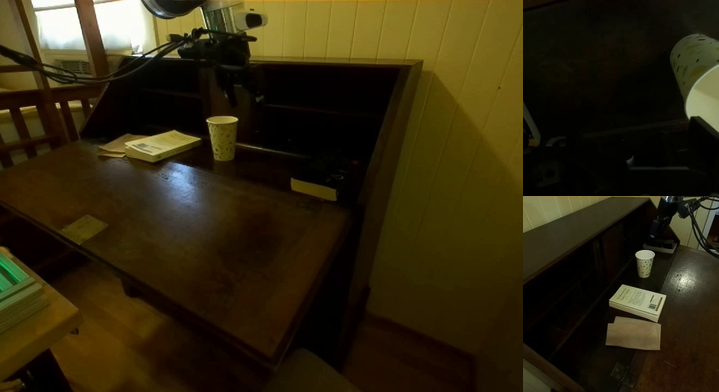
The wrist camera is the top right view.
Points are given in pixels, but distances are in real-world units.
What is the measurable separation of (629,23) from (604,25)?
0.106 ft

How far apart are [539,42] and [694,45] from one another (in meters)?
0.200

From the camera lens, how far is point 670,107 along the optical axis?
0.346 metres

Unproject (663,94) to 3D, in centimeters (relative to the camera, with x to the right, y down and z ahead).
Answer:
(6.8, -0.5, 33.1)

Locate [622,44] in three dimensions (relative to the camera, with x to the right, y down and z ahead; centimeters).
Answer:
(0.2, -7.5, 28.0)

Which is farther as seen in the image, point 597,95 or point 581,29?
point 597,95

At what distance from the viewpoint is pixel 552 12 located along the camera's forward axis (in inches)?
9.82

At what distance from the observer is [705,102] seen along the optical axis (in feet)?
0.877

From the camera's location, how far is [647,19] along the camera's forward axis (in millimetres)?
264

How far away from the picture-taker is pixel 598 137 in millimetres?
368

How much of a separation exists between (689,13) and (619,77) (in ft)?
0.409

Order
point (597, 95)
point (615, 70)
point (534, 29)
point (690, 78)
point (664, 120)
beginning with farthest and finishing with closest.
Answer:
1. point (664, 120)
2. point (597, 95)
3. point (615, 70)
4. point (534, 29)
5. point (690, 78)

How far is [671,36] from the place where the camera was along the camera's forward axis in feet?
0.918

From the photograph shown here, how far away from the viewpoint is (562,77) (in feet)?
0.987

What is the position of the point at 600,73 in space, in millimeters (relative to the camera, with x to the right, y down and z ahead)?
(-32, -37, 302)

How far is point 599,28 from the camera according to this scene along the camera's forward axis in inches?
10.45

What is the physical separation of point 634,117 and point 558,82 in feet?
0.466

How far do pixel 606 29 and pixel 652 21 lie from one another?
61 millimetres

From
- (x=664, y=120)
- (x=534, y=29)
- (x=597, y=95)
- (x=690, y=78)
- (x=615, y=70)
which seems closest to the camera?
(x=690, y=78)

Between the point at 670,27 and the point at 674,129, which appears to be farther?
the point at 674,129

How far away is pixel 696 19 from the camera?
0.270 m

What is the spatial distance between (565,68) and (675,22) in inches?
6.46

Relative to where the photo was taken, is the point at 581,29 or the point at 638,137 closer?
the point at 581,29
